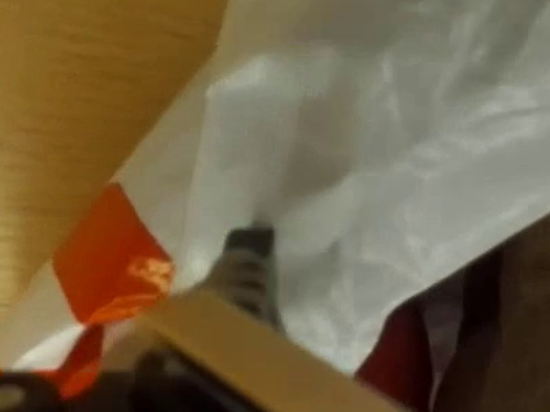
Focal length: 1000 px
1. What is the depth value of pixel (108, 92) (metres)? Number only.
0.270
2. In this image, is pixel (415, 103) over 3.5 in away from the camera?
Yes
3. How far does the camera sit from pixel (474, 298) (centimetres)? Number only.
24.2
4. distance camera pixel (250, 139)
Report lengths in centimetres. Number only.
17.0
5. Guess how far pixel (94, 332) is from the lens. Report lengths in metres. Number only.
0.224
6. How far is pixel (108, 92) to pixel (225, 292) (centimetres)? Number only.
14.8
